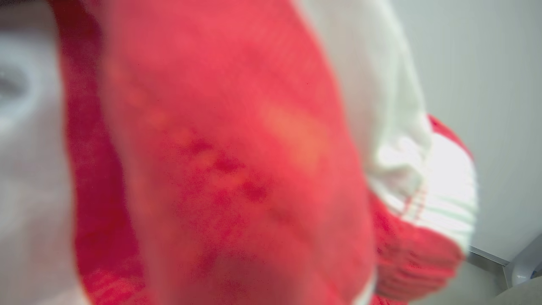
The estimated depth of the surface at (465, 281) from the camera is 0.542 m.
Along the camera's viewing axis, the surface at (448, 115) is 0.464 m out.
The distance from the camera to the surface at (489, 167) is 0.458 m.
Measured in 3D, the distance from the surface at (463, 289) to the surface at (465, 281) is 0.032 m.
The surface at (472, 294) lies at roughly 0.513 m from the camera.
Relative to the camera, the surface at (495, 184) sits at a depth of 0.464 m.
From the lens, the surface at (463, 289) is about 0.523 m away.
